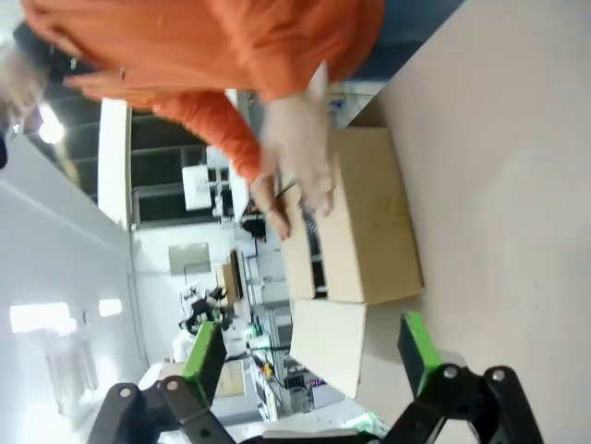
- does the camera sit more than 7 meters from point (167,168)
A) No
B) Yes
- A
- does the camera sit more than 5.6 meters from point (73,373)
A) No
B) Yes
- A
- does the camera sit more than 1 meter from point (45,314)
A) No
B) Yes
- B
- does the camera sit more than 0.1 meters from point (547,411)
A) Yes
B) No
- A
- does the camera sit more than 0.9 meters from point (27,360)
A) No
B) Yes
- B
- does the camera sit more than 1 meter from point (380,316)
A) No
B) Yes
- A
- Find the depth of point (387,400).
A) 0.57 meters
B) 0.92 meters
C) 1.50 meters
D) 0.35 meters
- A
